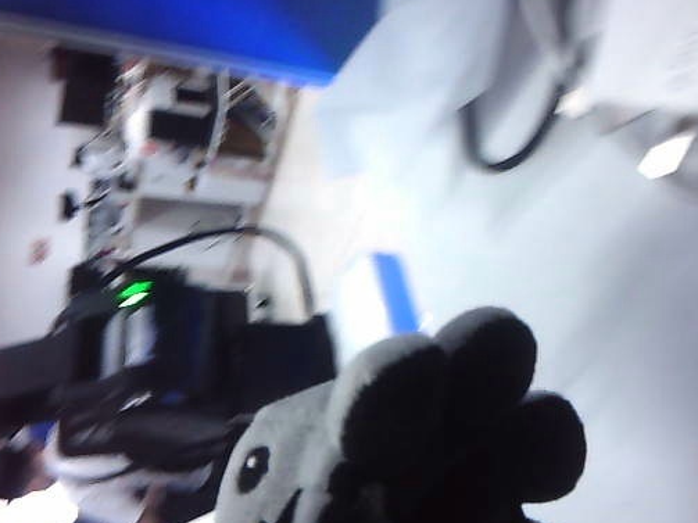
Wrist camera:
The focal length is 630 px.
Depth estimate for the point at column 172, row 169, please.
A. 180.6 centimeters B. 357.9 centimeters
B.
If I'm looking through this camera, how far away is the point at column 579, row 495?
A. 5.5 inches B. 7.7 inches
B.
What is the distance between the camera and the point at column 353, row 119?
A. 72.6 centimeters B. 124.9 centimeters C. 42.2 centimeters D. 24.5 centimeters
D.
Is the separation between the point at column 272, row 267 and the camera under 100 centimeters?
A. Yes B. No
B.
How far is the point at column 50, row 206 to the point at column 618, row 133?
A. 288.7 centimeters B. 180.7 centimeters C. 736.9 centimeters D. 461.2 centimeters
D.
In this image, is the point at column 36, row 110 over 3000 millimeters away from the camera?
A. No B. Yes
B.
